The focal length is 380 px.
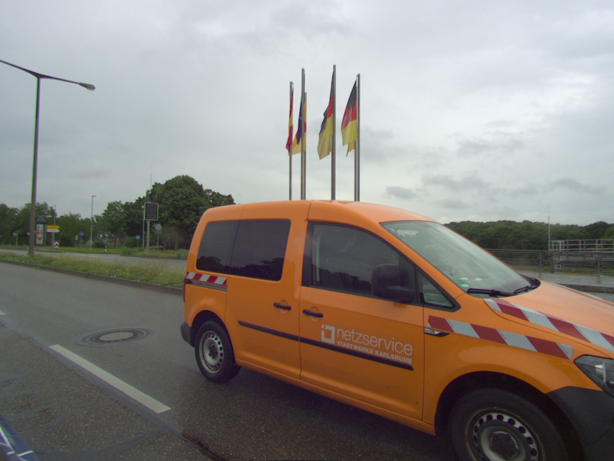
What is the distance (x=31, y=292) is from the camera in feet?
31.2

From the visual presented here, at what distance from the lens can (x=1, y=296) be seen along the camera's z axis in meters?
9.02

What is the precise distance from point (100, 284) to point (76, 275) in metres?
3.21

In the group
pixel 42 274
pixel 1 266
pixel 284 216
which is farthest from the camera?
pixel 1 266

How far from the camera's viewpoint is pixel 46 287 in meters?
10.5

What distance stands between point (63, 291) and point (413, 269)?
31.4ft

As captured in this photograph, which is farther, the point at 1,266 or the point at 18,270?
the point at 1,266

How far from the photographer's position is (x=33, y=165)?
20.1 meters

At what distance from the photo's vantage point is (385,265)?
12.5ft

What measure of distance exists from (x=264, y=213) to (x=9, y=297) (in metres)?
8.07

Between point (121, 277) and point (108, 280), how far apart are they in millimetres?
704

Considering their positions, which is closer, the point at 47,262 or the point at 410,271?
the point at 410,271

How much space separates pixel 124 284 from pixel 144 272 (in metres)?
1.17

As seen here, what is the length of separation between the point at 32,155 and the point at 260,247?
2214 centimetres

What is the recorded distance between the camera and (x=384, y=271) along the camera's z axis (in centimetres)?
393

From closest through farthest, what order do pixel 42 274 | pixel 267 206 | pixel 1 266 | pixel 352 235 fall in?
1. pixel 267 206
2. pixel 352 235
3. pixel 42 274
4. pixel 1 266

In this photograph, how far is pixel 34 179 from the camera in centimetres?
2006

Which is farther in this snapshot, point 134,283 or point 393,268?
point 134,283

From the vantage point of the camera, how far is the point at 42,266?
1631cm

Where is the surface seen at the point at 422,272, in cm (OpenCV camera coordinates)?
(118, 41, 391)

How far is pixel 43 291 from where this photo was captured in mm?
9782

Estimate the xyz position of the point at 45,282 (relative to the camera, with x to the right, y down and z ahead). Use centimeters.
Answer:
(-817, 157, 1179)

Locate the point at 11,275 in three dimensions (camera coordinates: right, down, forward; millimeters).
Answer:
(-10884, 1606, 13871)
